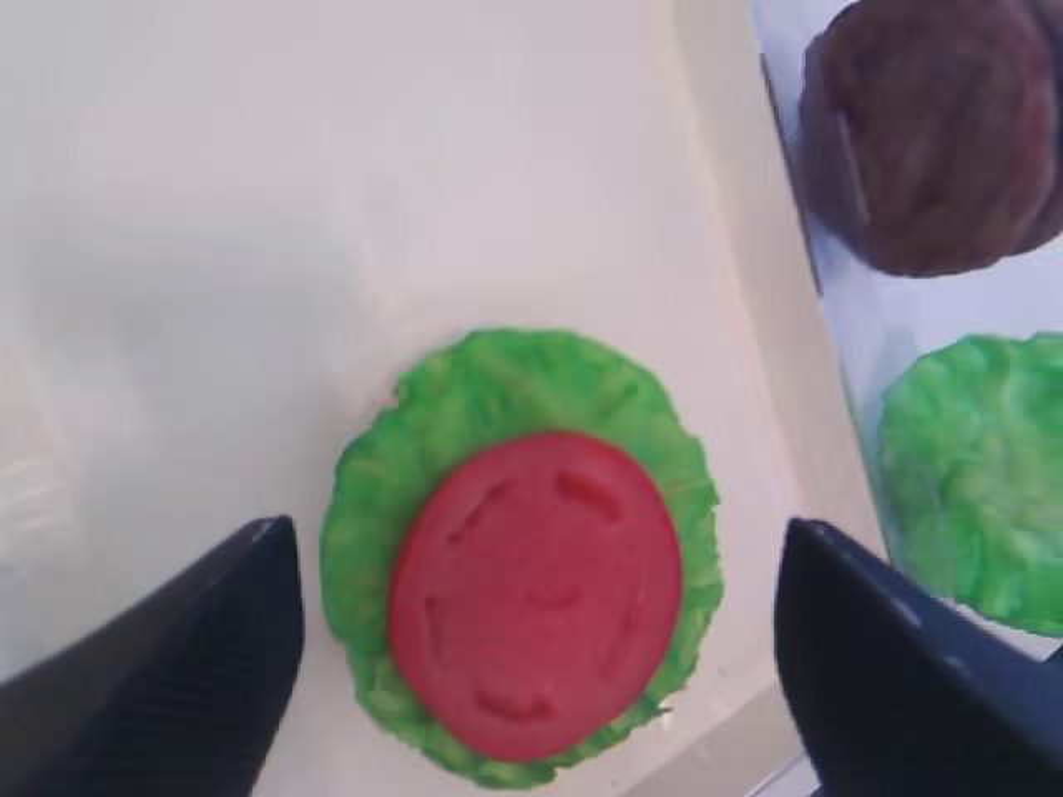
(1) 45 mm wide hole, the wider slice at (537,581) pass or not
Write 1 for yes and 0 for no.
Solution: 0
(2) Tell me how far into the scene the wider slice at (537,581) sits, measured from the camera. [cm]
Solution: about 19.9 cm
